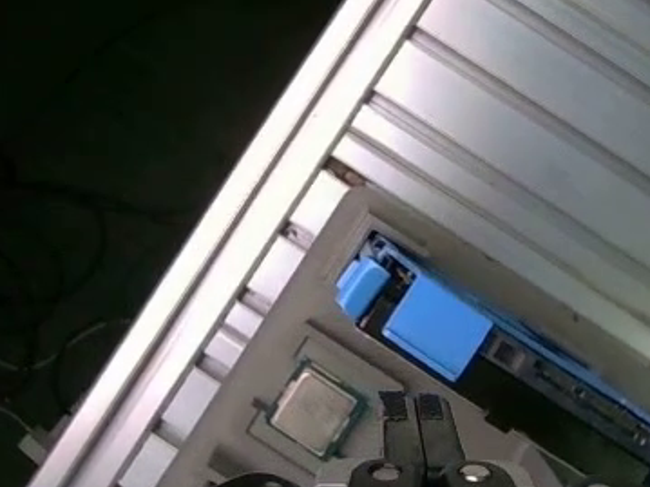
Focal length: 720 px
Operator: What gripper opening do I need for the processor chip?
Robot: 3.6 cm.
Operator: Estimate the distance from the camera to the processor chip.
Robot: 34.3 cm.
